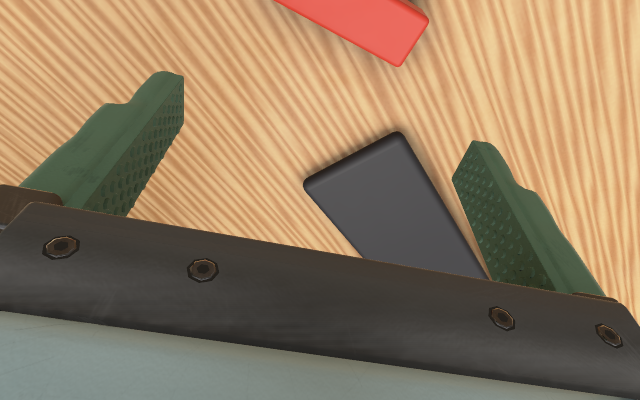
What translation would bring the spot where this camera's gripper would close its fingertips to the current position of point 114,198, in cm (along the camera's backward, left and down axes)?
(5.5, 5.5, 2.6)

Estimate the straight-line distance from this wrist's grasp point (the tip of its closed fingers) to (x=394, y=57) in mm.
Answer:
242

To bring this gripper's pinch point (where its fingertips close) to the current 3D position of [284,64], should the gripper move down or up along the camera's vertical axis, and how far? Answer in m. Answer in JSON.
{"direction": "up", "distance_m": 0.113}

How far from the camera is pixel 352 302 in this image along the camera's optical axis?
0.06 m

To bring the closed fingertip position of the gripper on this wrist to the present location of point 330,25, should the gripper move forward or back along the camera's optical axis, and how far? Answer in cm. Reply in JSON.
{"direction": "forward", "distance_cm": 19.0}

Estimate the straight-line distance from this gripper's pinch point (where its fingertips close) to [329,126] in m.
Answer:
0.30

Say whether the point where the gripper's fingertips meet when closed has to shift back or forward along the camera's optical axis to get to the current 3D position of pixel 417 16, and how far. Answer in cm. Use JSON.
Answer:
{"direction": "forward", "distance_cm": 18.5}

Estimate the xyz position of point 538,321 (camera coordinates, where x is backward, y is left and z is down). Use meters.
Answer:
(-0.067, -0.038, 0.021)

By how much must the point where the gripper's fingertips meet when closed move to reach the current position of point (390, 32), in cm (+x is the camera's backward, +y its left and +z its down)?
(-19.3, -5.9, -12.3)

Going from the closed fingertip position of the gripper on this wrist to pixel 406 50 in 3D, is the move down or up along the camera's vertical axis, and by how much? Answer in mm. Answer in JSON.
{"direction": "up", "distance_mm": 110}

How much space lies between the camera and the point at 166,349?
4.9 centimetres

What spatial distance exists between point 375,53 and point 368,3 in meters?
0.04

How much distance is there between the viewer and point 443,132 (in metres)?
0.45

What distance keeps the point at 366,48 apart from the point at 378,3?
3.9cm

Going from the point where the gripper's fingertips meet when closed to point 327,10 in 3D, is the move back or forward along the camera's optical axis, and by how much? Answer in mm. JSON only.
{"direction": "forward", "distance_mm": 182}

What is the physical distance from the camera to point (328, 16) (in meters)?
0.34

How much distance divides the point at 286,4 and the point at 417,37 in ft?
0.39

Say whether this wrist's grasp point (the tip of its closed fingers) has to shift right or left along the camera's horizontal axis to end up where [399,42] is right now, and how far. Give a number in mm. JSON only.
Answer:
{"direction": "right", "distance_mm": 69}

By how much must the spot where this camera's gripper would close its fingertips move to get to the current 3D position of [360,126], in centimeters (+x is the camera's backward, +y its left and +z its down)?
(-29.4, -4.3, -5.8)

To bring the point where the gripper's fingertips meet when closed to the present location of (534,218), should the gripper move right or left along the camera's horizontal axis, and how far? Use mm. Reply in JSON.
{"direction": "right", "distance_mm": 61}
